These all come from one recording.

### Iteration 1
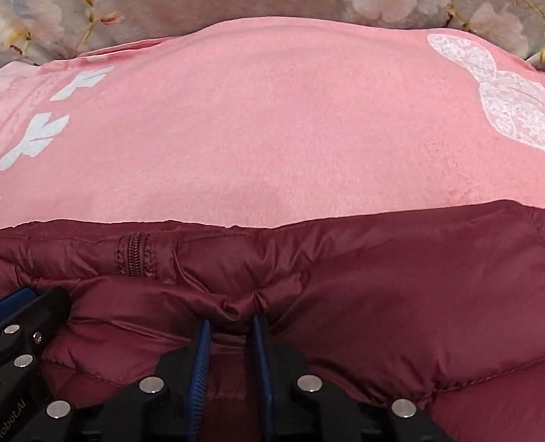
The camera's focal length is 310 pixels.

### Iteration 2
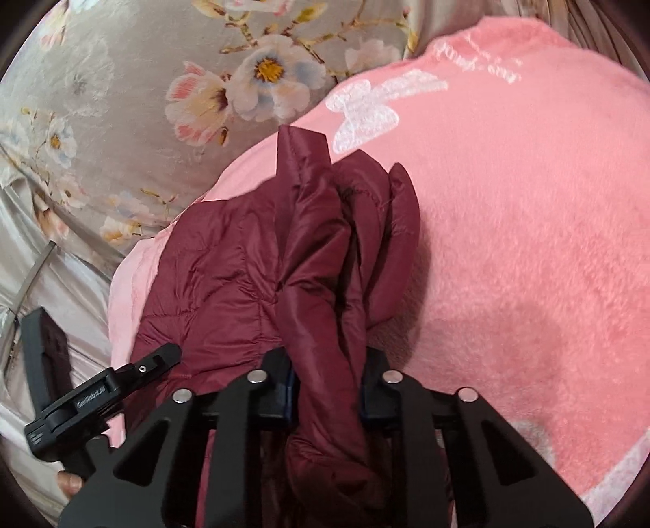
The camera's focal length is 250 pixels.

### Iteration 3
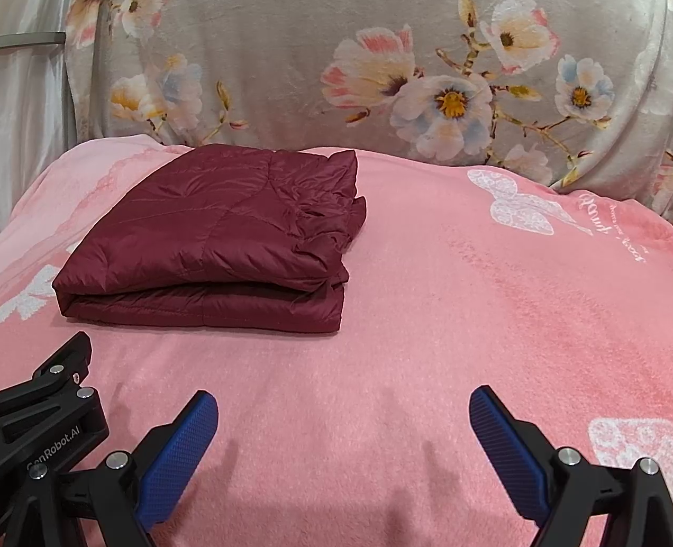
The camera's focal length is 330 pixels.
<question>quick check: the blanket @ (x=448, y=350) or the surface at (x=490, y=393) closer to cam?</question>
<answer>The surface at (x=490, y=393).</answer>
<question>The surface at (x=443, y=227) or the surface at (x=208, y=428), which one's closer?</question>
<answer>The surface at (x=208, y=428).</answer>
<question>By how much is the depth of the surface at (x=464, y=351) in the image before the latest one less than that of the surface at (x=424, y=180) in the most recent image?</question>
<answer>16.0 inches.</answer>
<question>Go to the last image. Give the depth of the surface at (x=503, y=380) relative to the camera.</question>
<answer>7.2 inches.</answer>
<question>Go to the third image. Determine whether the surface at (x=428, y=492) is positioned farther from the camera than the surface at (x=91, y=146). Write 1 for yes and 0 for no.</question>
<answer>0</answer>
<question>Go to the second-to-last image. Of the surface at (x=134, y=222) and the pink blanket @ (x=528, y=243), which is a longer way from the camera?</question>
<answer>The surface at (x=134, y=222).</answer>
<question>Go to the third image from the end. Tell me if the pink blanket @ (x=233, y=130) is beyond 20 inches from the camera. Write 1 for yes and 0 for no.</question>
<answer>0</answer>
